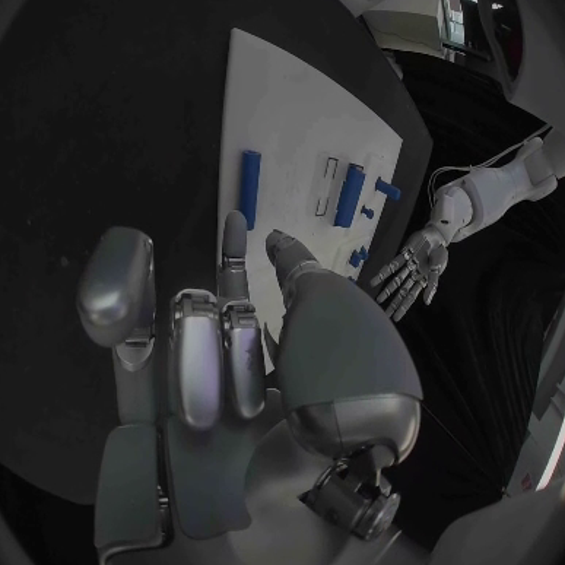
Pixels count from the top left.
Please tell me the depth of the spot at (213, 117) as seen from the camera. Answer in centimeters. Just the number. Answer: 10.9
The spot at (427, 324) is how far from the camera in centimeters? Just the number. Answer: 89.0
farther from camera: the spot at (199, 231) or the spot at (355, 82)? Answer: spot at (355, 82)
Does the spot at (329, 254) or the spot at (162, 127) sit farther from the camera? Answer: spot at (329, 254)
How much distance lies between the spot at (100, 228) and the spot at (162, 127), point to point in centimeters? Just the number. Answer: 6.5
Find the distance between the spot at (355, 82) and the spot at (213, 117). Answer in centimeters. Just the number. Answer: 18.5
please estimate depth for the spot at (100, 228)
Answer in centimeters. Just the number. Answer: 8.8
